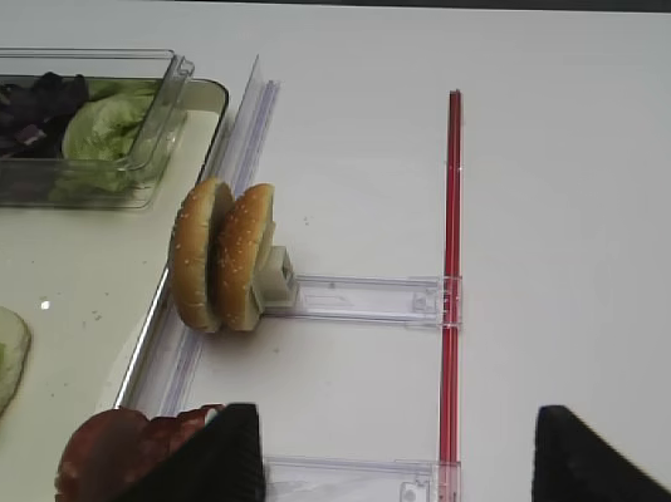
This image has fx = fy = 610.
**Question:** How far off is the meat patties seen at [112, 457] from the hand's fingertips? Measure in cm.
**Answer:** 21.6

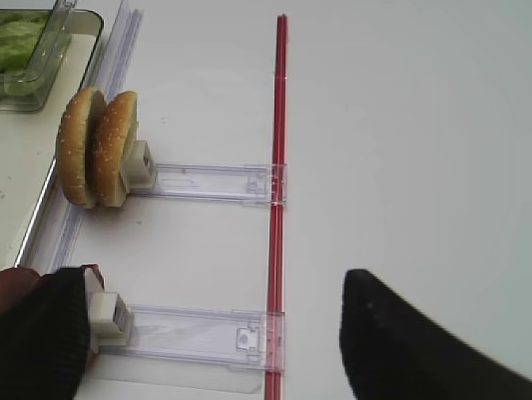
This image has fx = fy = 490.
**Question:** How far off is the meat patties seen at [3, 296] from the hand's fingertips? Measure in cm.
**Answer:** 21.6

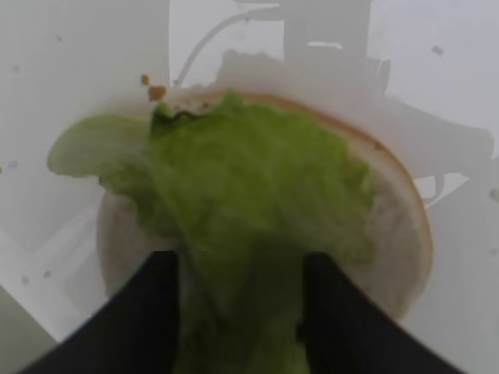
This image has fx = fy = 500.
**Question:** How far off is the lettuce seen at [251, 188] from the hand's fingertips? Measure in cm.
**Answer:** 2.7

